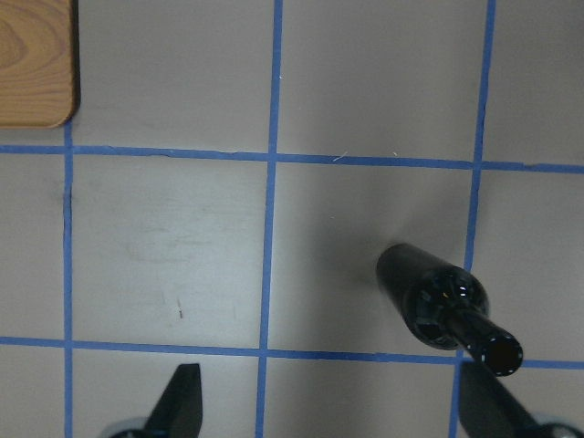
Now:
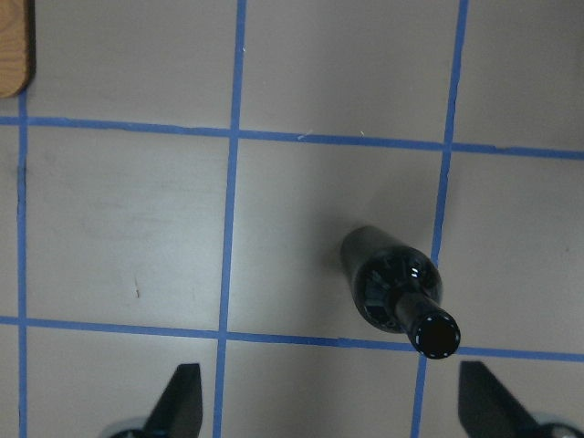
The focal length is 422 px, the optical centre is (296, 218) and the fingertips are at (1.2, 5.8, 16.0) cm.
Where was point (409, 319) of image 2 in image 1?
[470, 339]
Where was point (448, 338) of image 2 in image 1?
[512, 357]
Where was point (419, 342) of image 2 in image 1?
[485, 361]
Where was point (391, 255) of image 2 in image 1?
[438, 275]
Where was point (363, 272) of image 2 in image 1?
[413, 292]
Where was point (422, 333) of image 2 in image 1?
[488, 353]
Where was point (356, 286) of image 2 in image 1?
[406, 305]
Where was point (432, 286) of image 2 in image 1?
[481, 302]
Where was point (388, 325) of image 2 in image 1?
[437, 341]
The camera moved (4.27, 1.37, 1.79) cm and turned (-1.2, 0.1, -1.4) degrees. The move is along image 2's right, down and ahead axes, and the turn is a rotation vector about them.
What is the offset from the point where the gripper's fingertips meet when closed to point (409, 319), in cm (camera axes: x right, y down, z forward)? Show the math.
Same point in image 1: (470, 339)
Lens distortion: small
With the camera's turn undone = (470, 339) rotated by (1.2, -0.1, 1.4) degrees = (465, 334)
Disparity in x = 465 - 409 = 56 px
Pixels from centre = 465 - 296 = 169 px
Depth = (focal length * move right - pixels from centre * move ahead) / disparity = (422 * 4.27 - 169 * 1.79) / 56 = (1801.94 - 302.51) / 56 = 1499.43 / 56 = 26.8 cm
Right of the camera = (x - centre x) * depth / focal length = (409 - 296) * 26.8 / 422 = 7.2 cm
Down from the camera = (y - centre y) * depth / focal length = (319 - 218) * 26.8 / 422 = 6.4 cm
Offset = (right, down, depth) - fingertips = (7.2, 6.4, 26.8) - (1.2, 5.8, 16.0) = (6.0, 0.6, 10.8) cm
Between the fingers? no
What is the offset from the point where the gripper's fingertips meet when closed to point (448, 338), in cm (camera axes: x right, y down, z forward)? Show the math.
Same point in image 1: (512, 357)
Lens distortion: small
With the camera's turn undone = (512, 357) rotated by (1.2, -0.1, 1.4) degrees = (506, 352)
Disparity in x = 506 - 448 = 58 px
Pixels from centre = 506 - 296 = 210 px
Depth = (focal length * move right - pixels from centre * move ahead) / disparity = (422 * 4.27 - 210 * 1.79) / 58 = (1801.94 - 375.9) / 58 = 1426.04 / 58 = 24.6 cm
Right of the camera = (x - centre x) * depth / focal length = (448 - 296) * 24.6 / 422 = 8.9 cm
Down from the camera = (y - centre y) * depth / focal length = (338 - 218) * 24.6 / 422 = 7.0 cm
Offset = (right, down, depth) - fingertips = (8.9, 7.0, 24.6) - (1.2, 5.8, 16.0) = (7.7, 1.2, 8.6) cm
Between the fingers? no
